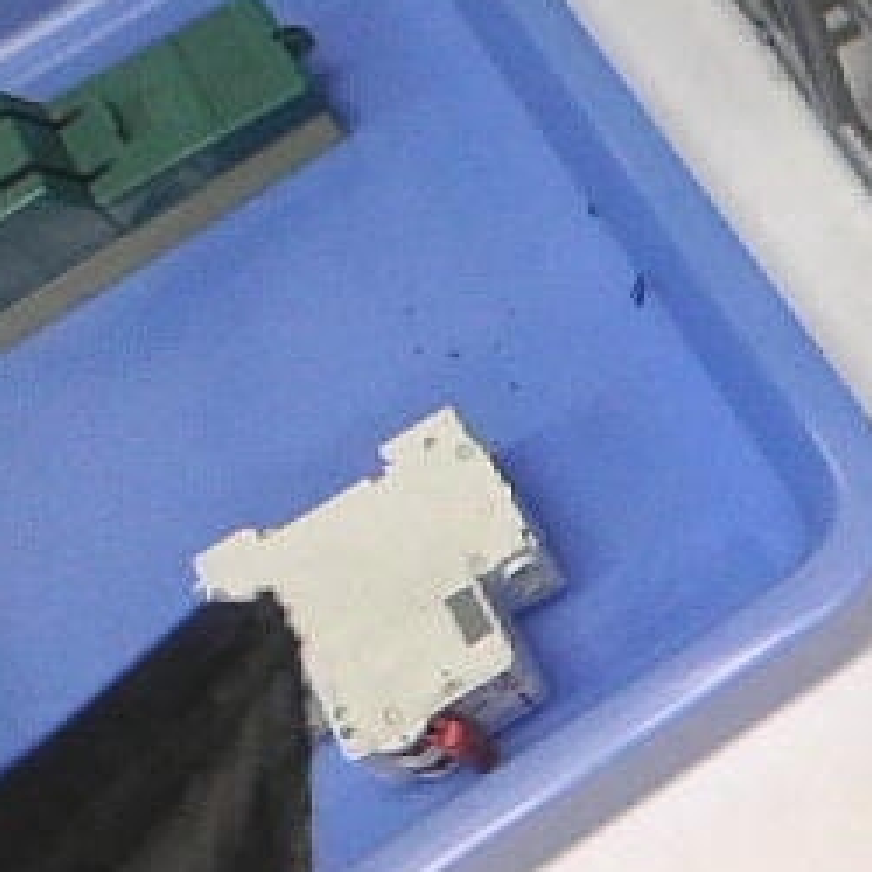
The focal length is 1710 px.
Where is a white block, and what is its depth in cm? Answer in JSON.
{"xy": [393, 586], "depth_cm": 39.6}
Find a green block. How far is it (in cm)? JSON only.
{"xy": [113, 169], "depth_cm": 47.0}
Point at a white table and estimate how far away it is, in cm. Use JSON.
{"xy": [691, 856], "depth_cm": 39.3}
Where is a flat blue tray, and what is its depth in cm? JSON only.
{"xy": [814, 467], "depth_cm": 40.6}
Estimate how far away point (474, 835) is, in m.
0.38
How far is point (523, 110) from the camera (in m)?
0.49
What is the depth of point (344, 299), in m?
0.47
